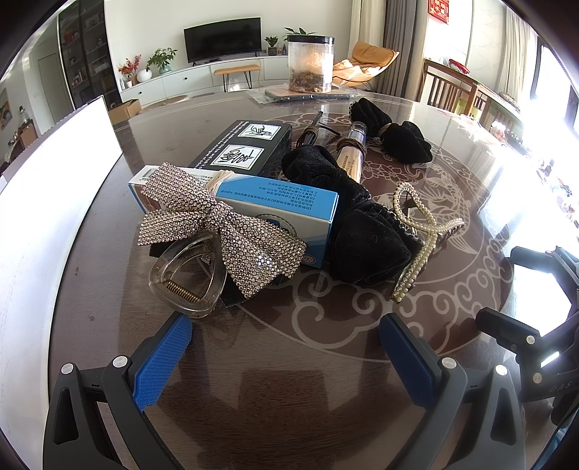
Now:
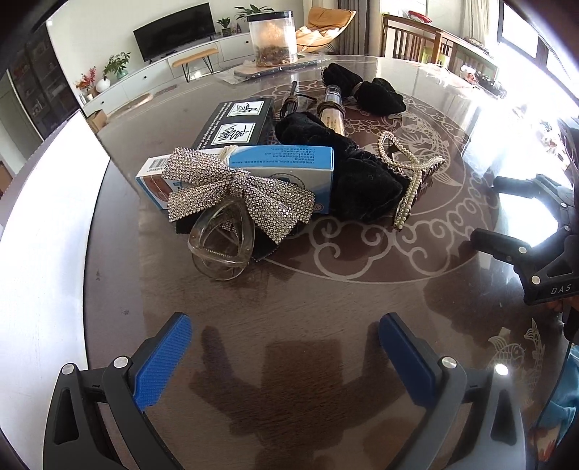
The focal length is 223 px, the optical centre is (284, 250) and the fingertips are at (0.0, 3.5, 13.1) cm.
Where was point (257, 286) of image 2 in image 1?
[225, 332]
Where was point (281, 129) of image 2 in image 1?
[289, 161]
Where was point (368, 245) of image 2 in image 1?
[358, 313]
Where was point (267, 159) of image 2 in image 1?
[260, 195]
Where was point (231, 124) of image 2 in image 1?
[239, 145]
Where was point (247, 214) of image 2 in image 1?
[221, 256]
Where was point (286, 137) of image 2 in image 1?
[290, 172]
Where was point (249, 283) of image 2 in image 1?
[219, 326]
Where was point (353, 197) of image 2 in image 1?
[350, 257]
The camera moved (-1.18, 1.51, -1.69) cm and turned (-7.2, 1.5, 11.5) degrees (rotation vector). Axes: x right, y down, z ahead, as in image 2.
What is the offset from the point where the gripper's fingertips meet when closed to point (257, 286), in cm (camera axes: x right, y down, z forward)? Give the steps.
Match in image 1: (225, 332)
Lens distortion: too large to triangulate
Depth by eye ≈ 13.3 cm
Right of the camera = (x - centre x) × depth / focal length = (257 - 284) × 13.3 / 223 = -1.6 cm
Down from the camera = (y - centre y) × depth / focal length = (286 - 250) × 13.3 / 223 = 2.1 cm
Offset = (right, down, depth) - fingertips = (-1.6, 2.1, 13.3) - (0.0, 3.5, 13.1) = (-1.6, -1.4, 0.2) cm
Is that point where the fingertips would close? maybe
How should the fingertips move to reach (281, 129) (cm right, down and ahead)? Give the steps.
Match in image 1: (289, 161)
Lens distortion: noticeable, but triangulation still works here
Corrected for the turn = (289, 161) rotated by (7.2, -1.5, -11.5) degrees = (261, 128)
Disparity in x = 261 - 281 = -20 px
Pixels from centre = 261 - 284 = -23 px
Depth = (focal length × move right - pixels from centre × move ahead) / disparity = (223 × (-1.18) - (-23) × (-1.69)) / (-20) = (-263.14 - 38.87) / (-20) = -302.01 / (-20) = 15.1 cm
Right of the camera ≈ -0.2 cm
Down from the camera ≈ -9.2 cm
Offset = (right, down, depth) - fingertips = (-0.2, -9.2, 15.1) - (0.0, 3.5, 13.1) = (-0.2, -12.7, 2.0) cm
Is that point where the fingertips would close? no
